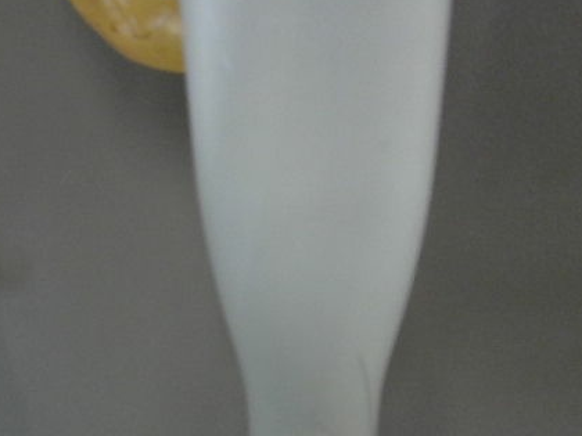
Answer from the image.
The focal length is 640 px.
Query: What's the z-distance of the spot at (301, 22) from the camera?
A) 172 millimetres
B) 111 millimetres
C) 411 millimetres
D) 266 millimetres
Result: B) 111 millimetres
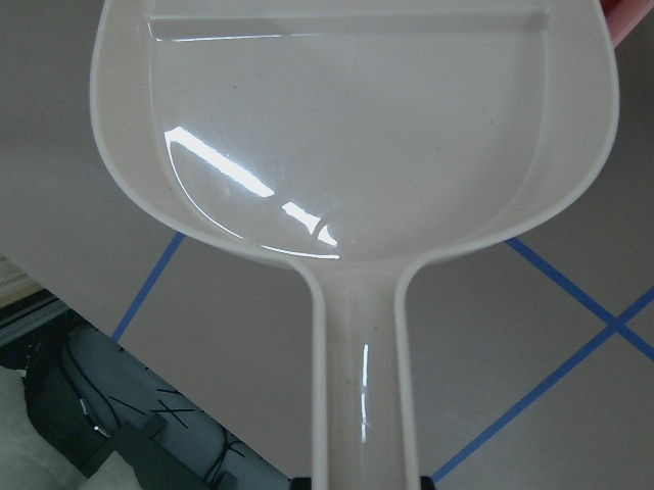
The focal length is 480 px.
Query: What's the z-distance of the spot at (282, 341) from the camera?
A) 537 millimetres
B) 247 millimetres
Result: A) 537 millimetres
